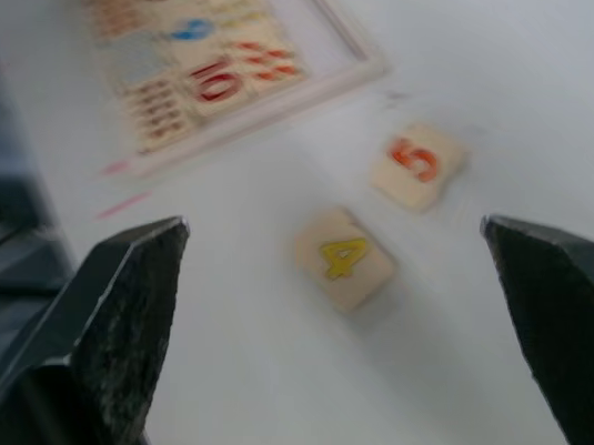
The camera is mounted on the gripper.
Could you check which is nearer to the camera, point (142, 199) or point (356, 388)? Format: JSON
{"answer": "point (356, 388)"}
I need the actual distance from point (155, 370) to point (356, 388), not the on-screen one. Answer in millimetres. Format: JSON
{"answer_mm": 94}
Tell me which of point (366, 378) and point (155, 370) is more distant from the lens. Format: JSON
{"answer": "point (366, 378)"}
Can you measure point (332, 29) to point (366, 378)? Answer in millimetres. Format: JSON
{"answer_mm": 167}
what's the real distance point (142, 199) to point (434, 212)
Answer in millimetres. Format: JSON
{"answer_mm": 125}
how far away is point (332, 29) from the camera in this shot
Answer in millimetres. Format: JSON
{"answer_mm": 218}
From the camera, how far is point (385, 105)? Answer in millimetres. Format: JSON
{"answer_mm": 199}
